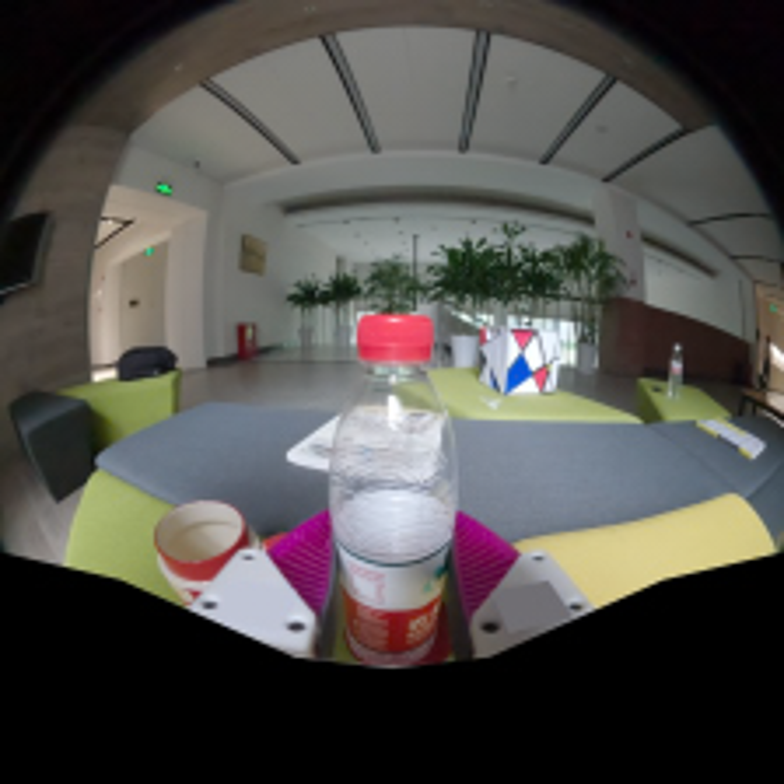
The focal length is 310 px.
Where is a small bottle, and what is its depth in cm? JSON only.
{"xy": [393, 467], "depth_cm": 10.8}
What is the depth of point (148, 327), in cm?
445.9
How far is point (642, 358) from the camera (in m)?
3.569
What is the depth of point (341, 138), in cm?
285.0
